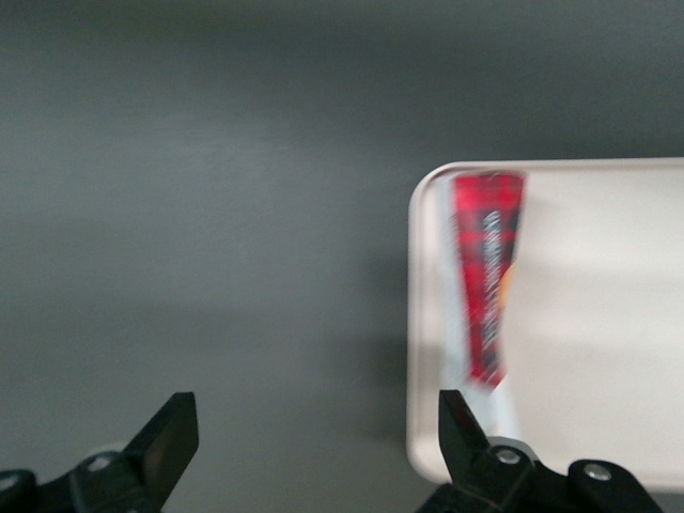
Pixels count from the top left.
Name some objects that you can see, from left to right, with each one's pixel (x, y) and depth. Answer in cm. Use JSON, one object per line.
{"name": "red plaid snack packet", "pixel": [485, 206], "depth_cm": 22.5}
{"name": "white plastic tray", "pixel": [592, 337], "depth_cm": 33.0}

